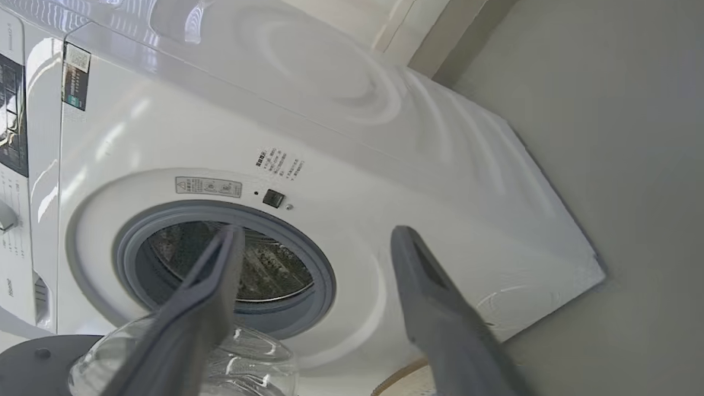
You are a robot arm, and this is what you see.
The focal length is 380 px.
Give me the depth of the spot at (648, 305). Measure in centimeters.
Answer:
48.4 centimeters.
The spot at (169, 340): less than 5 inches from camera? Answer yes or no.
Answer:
Yes.
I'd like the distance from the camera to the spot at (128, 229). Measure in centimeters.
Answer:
43.8 centimeters.
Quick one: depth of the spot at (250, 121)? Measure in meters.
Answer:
0.342 meters.
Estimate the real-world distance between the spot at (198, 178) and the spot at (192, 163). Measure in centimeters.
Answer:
3.1 centimeters.
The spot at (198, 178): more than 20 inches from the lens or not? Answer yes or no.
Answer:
No.
